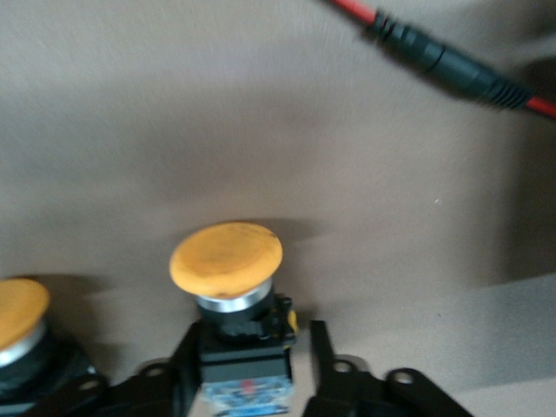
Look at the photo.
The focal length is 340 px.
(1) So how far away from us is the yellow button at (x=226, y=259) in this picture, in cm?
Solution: Approximately 11.3 cm
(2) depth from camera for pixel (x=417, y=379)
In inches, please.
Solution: Approximately 4.1 in
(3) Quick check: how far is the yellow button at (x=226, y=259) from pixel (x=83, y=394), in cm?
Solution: Approximately 5.9 cm
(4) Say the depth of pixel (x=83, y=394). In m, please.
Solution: Approximately 0.102 m
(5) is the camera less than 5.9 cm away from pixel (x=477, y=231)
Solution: Nope
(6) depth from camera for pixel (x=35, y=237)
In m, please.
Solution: Approximately 0.131 m
